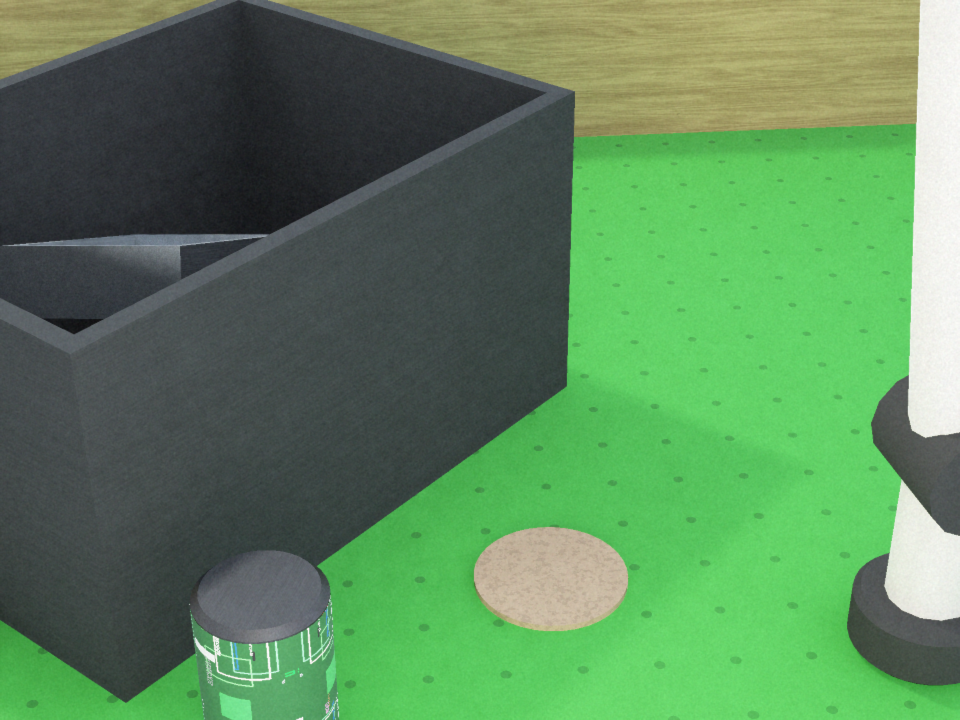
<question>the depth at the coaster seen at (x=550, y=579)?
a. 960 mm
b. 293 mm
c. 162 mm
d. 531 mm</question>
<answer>a. 960 mm</answer>
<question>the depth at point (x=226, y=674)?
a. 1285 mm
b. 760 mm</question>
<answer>b. 760 mm</answer>
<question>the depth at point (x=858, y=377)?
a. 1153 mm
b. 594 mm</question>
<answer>a. 1153 mm</answer>
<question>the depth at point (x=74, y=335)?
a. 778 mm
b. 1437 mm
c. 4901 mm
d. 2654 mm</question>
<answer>a. 778 mm</answer>
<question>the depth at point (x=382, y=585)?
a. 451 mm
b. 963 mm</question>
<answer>b. 963 mm</answer>
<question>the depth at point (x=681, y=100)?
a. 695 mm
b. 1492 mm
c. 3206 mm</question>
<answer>b. 1492 mm</answer>
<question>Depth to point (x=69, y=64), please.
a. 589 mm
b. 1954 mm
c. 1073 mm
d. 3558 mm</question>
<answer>c. 1073 mm</answer>
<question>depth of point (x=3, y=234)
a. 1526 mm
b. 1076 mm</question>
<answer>b. 1076 mm</answer>
